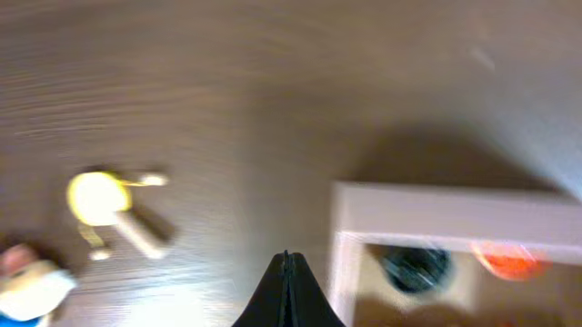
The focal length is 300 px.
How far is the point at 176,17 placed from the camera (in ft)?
0.79

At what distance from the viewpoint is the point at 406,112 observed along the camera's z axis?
23.0cm

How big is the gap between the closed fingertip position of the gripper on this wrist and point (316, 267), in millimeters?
178

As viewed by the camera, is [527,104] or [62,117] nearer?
[527,104]

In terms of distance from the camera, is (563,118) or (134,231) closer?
(563,118)

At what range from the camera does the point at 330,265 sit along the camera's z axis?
0.26 meters

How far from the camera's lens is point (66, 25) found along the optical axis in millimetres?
255

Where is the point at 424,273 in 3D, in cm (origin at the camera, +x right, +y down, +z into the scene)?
(10.7, 8.9, 23.8)

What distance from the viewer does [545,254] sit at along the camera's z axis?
234 millimetres

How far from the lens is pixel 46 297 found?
26.6 centimetres

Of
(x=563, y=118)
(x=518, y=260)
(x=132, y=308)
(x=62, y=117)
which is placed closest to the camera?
(x=563, y=118)

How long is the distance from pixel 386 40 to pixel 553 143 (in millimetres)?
148

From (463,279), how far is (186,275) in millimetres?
247

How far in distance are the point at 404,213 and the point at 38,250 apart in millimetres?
357

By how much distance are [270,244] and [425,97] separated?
177 mm

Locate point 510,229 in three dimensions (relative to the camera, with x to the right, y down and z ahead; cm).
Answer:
(16.4, 4.9, 21.9)

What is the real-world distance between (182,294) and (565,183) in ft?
1.12

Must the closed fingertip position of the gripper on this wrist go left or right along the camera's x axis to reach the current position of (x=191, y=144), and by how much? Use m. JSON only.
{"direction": "left", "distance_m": 0.087}

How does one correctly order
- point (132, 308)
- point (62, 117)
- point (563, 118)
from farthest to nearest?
point (132, 308) > point (62, 117) > point (563, 118)

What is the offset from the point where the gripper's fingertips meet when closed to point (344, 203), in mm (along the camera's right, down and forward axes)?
(45, -1, 153)

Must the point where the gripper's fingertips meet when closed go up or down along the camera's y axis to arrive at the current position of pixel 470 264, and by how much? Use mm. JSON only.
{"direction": "down", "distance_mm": 50}

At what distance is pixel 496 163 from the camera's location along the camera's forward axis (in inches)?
8.95

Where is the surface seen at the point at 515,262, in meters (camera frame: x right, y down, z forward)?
(0.182, 0.080, 0.238)

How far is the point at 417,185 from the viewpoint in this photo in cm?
23.9

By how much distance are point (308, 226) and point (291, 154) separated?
2.53 inches

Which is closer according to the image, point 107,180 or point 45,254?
point 107,180

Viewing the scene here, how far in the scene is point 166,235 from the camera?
0.905 ft
